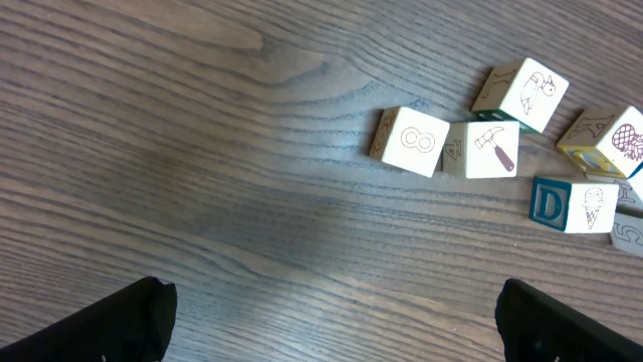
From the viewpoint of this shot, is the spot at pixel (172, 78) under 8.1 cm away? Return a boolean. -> False
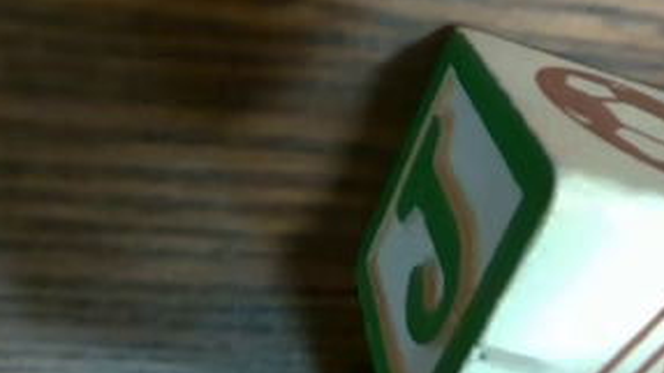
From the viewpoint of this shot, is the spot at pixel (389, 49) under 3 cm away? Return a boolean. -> False
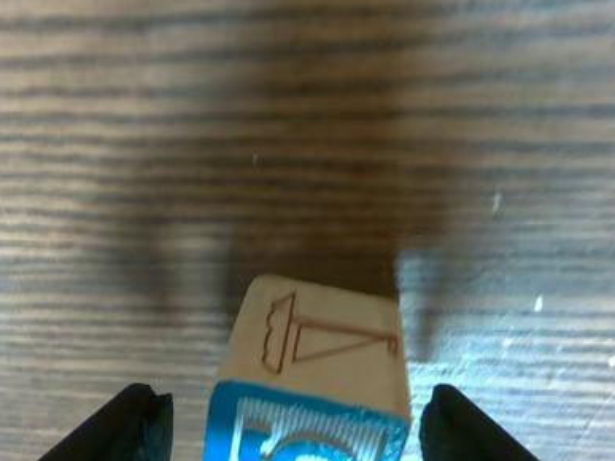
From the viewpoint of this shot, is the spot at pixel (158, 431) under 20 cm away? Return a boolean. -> True
